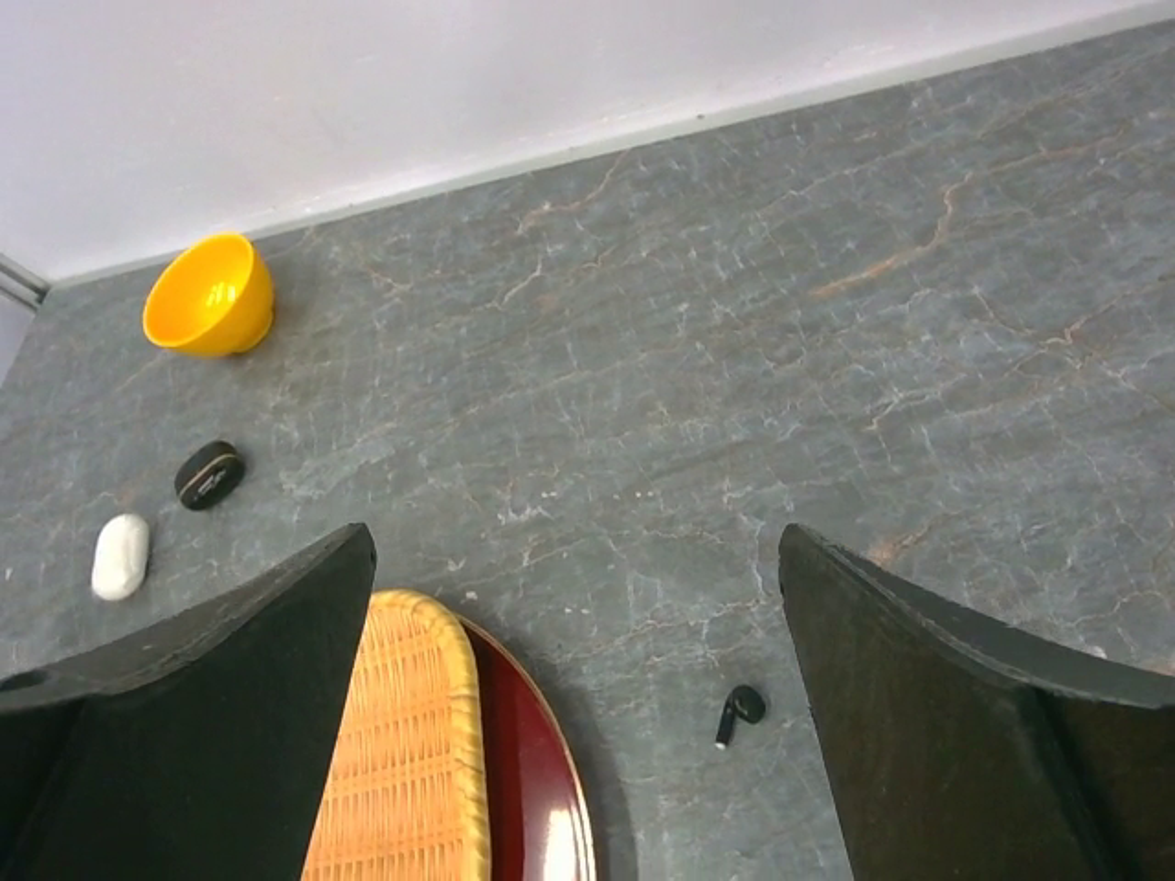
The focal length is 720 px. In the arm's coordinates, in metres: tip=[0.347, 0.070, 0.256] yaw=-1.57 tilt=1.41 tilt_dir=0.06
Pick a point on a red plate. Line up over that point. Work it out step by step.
Red plate: pixel (540, 830)
Spot straight below the gripper: (756, 718)
Error right in the image ≈ -0.109 m
Error up in the image ≈ -0.046 m
Image right, in the arm's axes = (cos(yaw), sin(yaw)) = (cos(-1.57), sin(-1.57)) = (0.001, -1.000)
Image up, in the arm's axes = (-sin(yaw), cos(yaw)) = (1.000, 0.001)
Move = error right · image right + error up · image up = -0.109 · (0.001, -1.000) + (-0.046) · (1.000, 0.001) = (-0.046, 0.109) m
New position = tip + move = (0.347, 0.070) + (-0.046, 0.109) = (0.301, 0.179) m
Length of the move = √((-0.046)² + 0.109²) = 0.118 m
Lined up before moving (within 0.02 m)? 0.118 ≥ 0.02, so no
